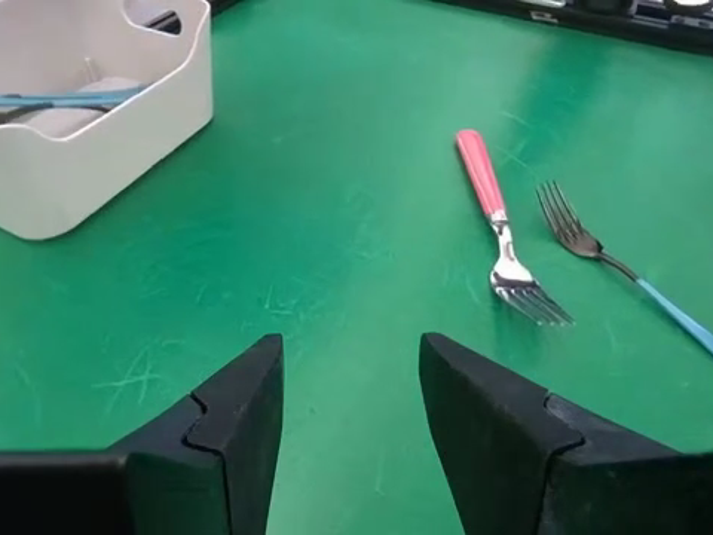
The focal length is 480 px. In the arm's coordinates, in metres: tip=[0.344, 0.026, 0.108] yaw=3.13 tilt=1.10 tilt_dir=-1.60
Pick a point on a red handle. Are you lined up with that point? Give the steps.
Red handle: pixel (471, 143)
Going straight down, the gripper lands at: (327, 511)
Error right in the image ≈ 0.108 m
Error up in the image ≈ 0.240 m
Image right, in the arm's axes = (cos(yaw), sin(yaw)) = (cos(3.13), sin(3.13)) = (-1.000, 0.012)
Image up, in the arm's axes = (-sin(yaw), cos(yaw)) = (-0.012, -1.000)
Move = error right × image right + error up × image up = 0.108 × (-1.000, 0.012) + 0.240 × (-0.012, -1.000) = (-0.111, -0.239) m
Goal = tip + move = (0.344, 0.026) + (-0.111, -0.239) = (0.233, -0.213) m
Length of the move = √((-0.111)² + (-0.239)²) = 0.264 m
Lined up (within 0.02 m)? 0.264 ≥ 0.02, so no
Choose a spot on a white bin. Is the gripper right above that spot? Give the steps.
White bin: pixel (28, 177)
Going straight down, the gripper lands at: (327, 511)
Error right in the image ≈ -0.160 m
Error up in the image ≈ 0.152 m
Image right, in the arm's axes = (cos(yaw), sin(yaw)) = (cos(3.13), sin(3.13)) = (-1.000, 0.012)
Image up, in the arm's axes = (-sin(yaw), cos(yaw)) = (-0.012, -1.000)
Move = error right × image right + error up × image up = -0.160 × (-1.000, 0.012) + 0.152 × (-0.012, -1.000) = (0.158, -0.154) m
Goal = tip + move = (0.344, 0.026) + (0.158, -0.154) = (0.502, -0.128) m
Length of the move = √(0.158² + (-0.154)²) = 0.221 m
Lined up (within 0.02 m)? 0.221 ≥ 0.02, so no
